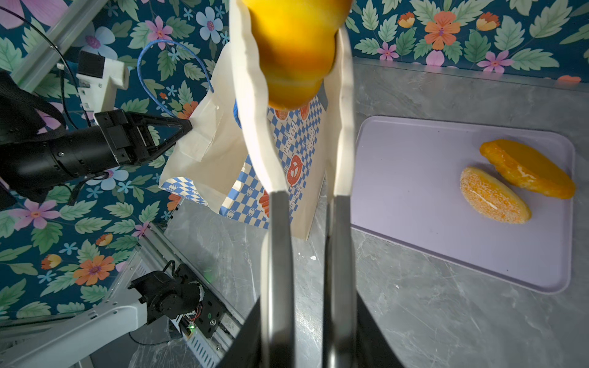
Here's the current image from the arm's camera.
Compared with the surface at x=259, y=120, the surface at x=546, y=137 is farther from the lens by 312 millimetres.
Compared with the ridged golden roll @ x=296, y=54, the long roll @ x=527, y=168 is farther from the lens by 246 millimetres.
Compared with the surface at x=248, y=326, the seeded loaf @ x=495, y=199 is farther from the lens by 270 millimetres.
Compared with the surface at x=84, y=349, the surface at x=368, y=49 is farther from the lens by 276 millimetres.
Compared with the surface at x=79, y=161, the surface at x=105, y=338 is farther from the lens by 84 millimetres.
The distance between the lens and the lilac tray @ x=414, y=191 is 437 millimetres.
